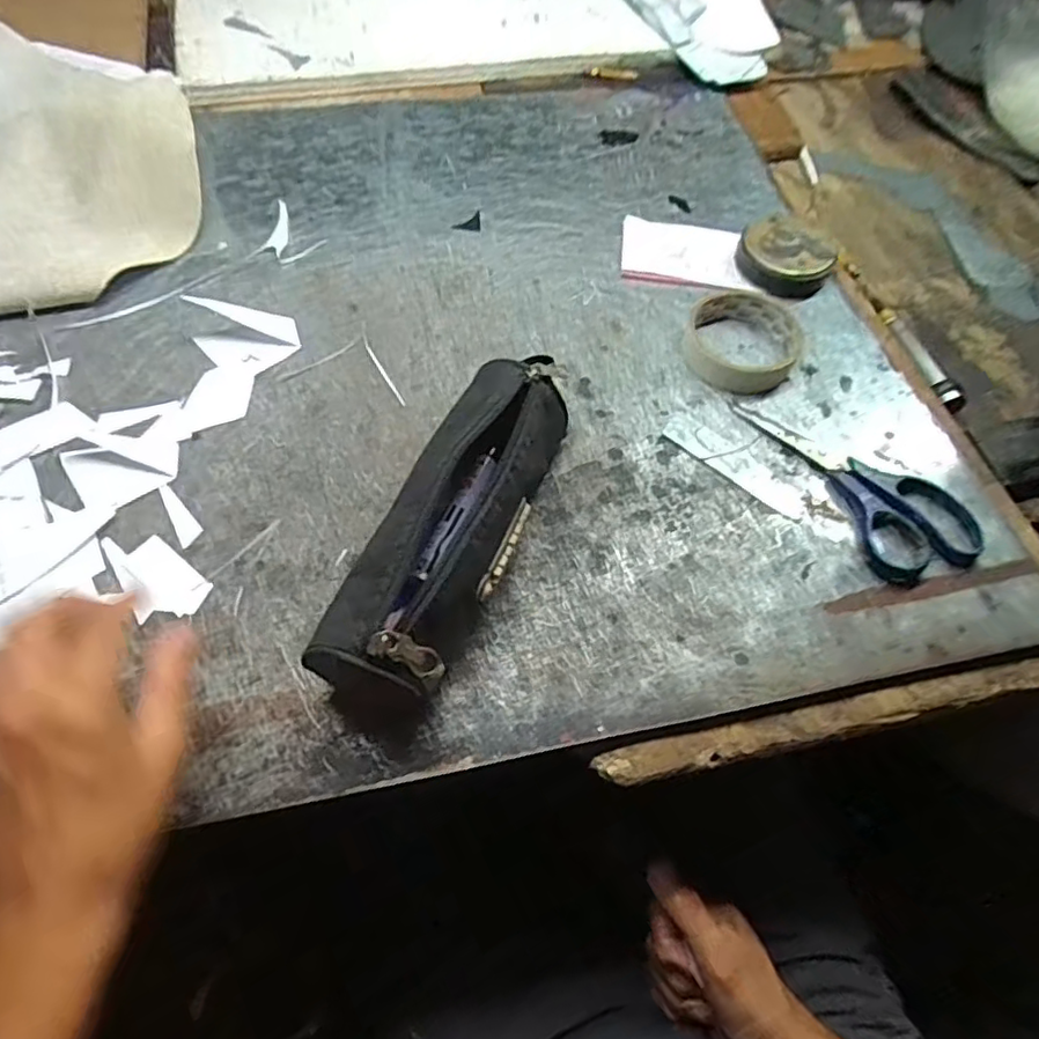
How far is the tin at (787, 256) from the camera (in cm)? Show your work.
Endpoints: (741, 233), (828, 278)
Physical span ≈ 8.0 cm
Span in the image = √((828 - 741)² + (278 - 233)²) = 98 px
Focal length ≈ 690 px
Distance from the camera = focal length × physical span / span in the image = 690 × 8.0 / 98 = 56.3 cm
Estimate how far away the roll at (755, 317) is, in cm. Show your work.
Endpoints: (683, 343), (802, 343)
Physical span ≈ 8.9 cm
Span in the image = 802 - 683 = 119 px
Distance from the camera = focal length × physical span / span in the image = 690 × 8.9 / 119 = 51.6 cm
